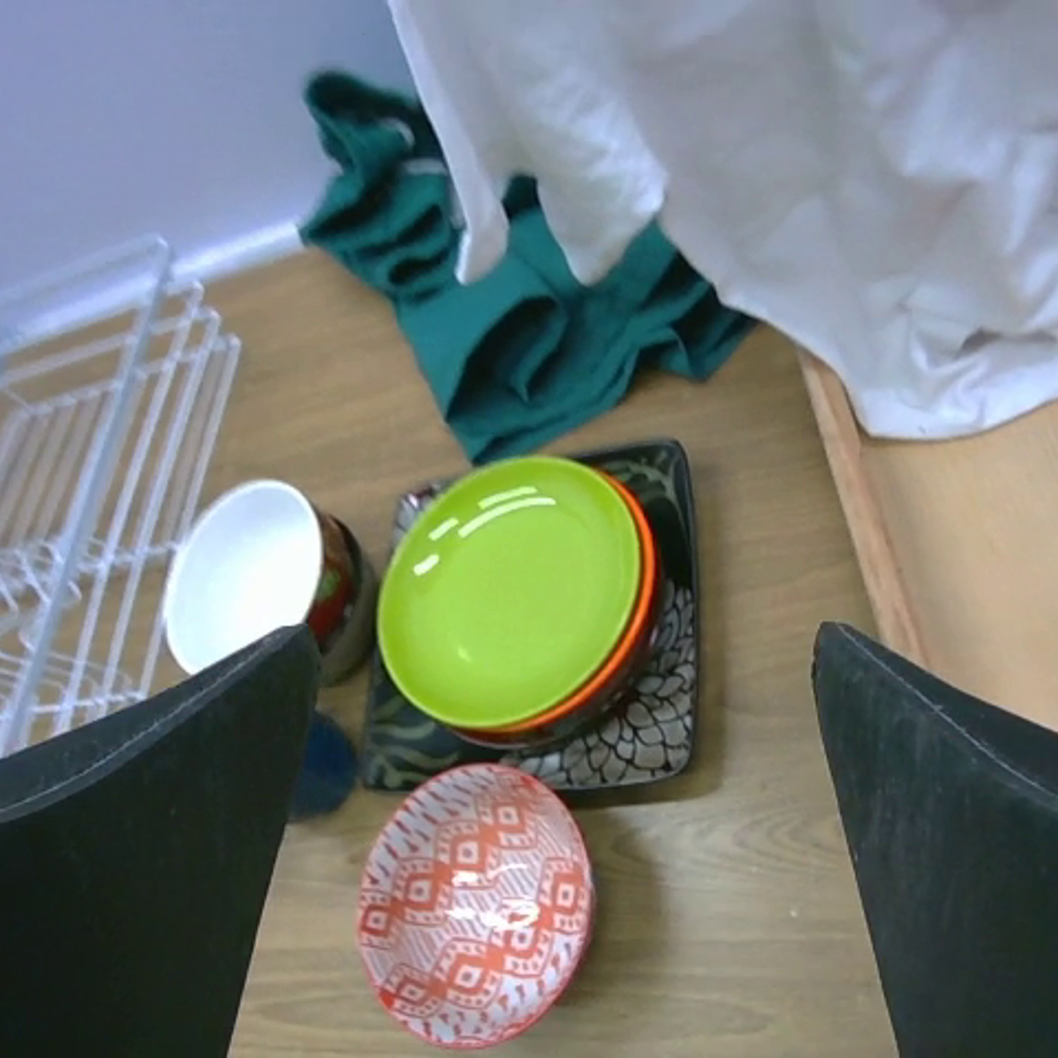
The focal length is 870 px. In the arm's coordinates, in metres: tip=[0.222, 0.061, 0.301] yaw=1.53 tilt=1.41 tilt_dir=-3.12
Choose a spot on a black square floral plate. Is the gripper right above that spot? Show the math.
Black square floral plate: at (638, 743)
Spot straight below the gripper: (829, 878)
Error right in the picture ≈ -0.082 m
Error up in the picture ≈ 0.067 m
Picture right, in the arm's axes = (cos(yaw), sin(yaw)) = (cos(1.53), sin(1.53)) = (0.041, 0.999)
Picture up, in the arm's axes = (-sin(yaw), cos(yaw)) = (-0.999, 0.041)
Move = error right * picture right + error up * picture up = -0.082 * (0.041, 0.999) + 0.067 * (-0.999, 0.041) = (-0.070, -0.079) m
Target = tip + move = (0.222, 0.061) + (-0.070, -0.079) = (0.152, -0.018) m
Length of the move = sqrt((-0.070)^2 + (-0.079)^2) = 0.106 m
Lined up (within 0.02 m)? 0.106 >= 0.02, so no
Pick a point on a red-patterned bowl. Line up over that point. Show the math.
Red-patterned bowl: at (474, 887)
Spot straight below the gripper: (829, 878)
Error right in the picture ≈ -0.172 m
Error up in the picture ≈ 0.006 m
Picture right, in the arm's axes = (cos(yaw), sin(yaw)) = (cos(1.53), sin(1.53)) = (0.041, 0.999)
Picture up, in the arm's axes = (-sin(yaw), cos(yaw)) = (-0.999, 0.041)
Move = error right * picture right + error up * picture up = -0.172 * (0.041, 0.999) + 0.006 * (-0.999, 0.041) = (-0.013, -0.172) m
Target = tip + move = (0.222, 0.061) + (-0.013, -0.172) = (0.209, -0.111) m
Length of the move = sqrt((-0.013)^2 + (-0.172)^2) = 0.172 m
Lined up before the move (within 0.02 m)? 0.172 >= 0.02, so no
